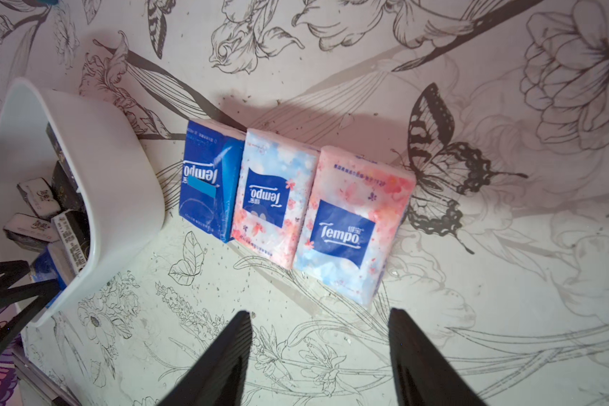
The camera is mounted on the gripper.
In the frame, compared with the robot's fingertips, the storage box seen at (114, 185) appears higher.
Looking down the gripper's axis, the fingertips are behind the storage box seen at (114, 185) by 110 mm.
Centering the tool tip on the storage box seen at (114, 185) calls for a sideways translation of 168 mm to the left.
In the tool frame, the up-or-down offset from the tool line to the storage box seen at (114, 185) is 3 mm up.
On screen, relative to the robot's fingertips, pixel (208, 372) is lower.
